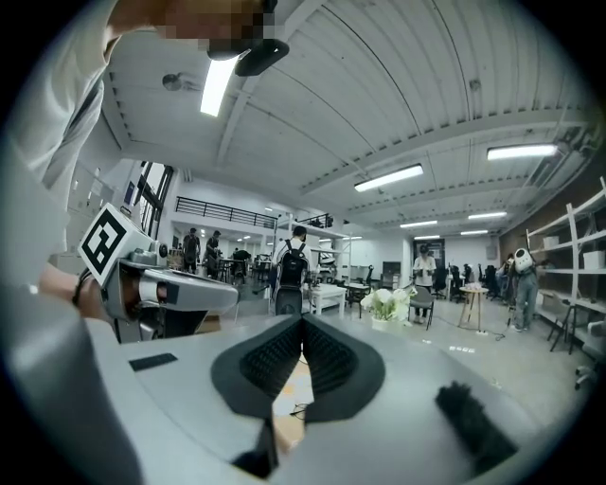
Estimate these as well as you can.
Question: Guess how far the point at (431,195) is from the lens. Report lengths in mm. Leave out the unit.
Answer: 2656

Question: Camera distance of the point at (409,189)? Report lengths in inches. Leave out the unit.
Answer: 111.4

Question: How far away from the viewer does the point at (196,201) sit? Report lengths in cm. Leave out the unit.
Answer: 492.7

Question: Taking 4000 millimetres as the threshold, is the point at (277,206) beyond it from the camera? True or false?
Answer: true

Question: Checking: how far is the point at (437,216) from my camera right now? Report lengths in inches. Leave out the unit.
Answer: 148.7

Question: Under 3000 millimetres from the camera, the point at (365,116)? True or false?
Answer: true

